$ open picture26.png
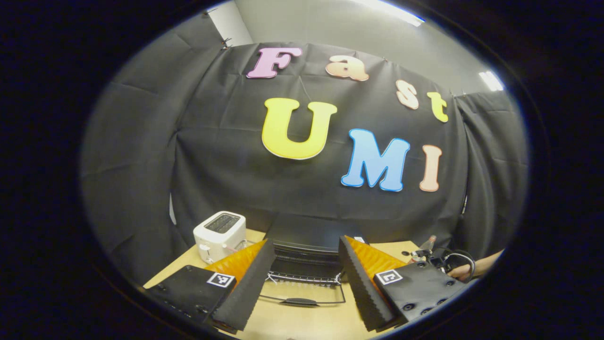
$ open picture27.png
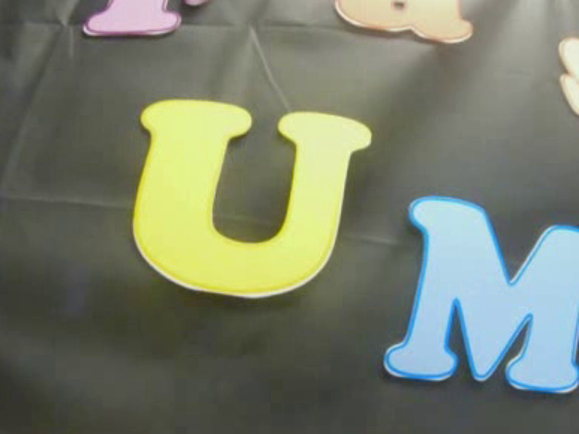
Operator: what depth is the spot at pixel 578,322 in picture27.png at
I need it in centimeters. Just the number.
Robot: 70.0
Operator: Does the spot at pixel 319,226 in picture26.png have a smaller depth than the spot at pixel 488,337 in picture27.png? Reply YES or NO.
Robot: YES
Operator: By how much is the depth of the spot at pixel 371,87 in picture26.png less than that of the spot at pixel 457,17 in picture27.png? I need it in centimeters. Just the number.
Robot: 16.6
